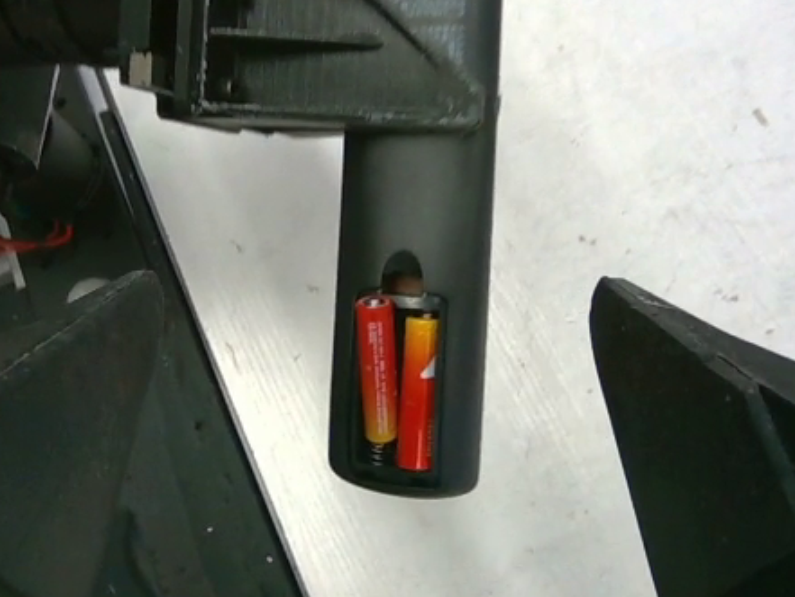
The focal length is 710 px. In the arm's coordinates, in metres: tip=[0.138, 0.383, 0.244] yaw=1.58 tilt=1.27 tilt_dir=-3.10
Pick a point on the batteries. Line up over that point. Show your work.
Batteries: at (397, 383)
Where the gripper would land: (396, 348)
Error right in the picture ≈ 0.000 m
Error up in the picture ≈ -0.009 m
Picture right, in the arm's axes = (cos(yaw), sin(yaw)) = (cos(1.58), sin(1.58)) = (-0.009, 1.000)
Picture up, in the arm's axes = (-sin(yaw), cos(yaw)) = (-1.000, -0.009)
Move = error right · picture right + error up · picture up = 0.000 · (-0.009, 1.000) + (-0.009) · (-1.000, -0.009) = (0.009, 0.000) m
Target = tip + move = (0.138, 0.383) + (0.009, 0.000) = (0.147, 0.383) m
Length of the move = √(0.009² + 0.000²) = 0.009 m
Already lined up (within 0.02 m)? 0.009 < 0.02, so yes
